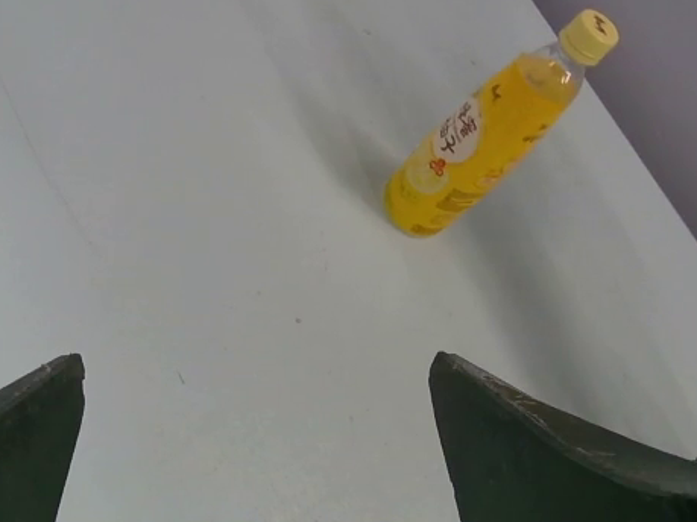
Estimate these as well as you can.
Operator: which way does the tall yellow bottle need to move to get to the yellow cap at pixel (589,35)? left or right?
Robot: Right.
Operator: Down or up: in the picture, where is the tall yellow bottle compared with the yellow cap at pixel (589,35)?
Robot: Down.
